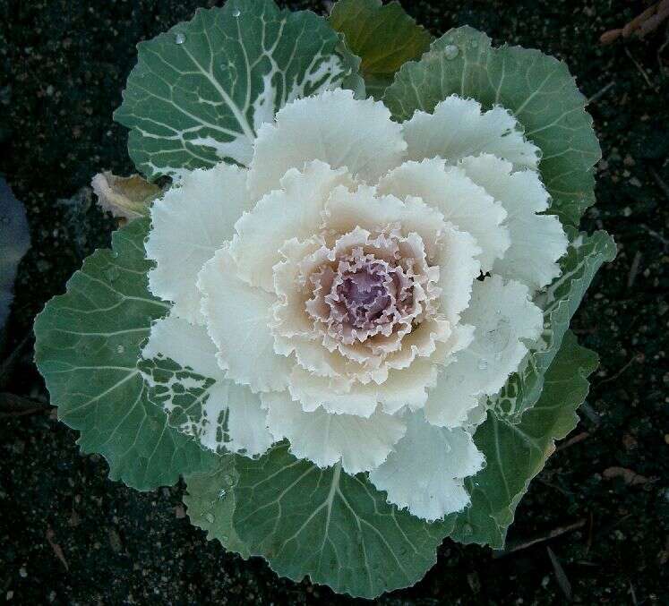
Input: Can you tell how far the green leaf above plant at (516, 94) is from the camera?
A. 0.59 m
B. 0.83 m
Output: A
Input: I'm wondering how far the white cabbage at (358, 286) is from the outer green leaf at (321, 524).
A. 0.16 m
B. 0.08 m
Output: A
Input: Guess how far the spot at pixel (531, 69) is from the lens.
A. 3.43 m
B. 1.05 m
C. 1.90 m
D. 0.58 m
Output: D
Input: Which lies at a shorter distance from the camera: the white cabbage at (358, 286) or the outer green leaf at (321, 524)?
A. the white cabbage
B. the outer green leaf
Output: A
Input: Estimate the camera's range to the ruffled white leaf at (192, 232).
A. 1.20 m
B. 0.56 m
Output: B
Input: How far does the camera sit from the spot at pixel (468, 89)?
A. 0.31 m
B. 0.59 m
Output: B
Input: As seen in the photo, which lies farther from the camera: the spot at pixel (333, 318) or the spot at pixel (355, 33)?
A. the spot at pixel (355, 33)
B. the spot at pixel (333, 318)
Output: A
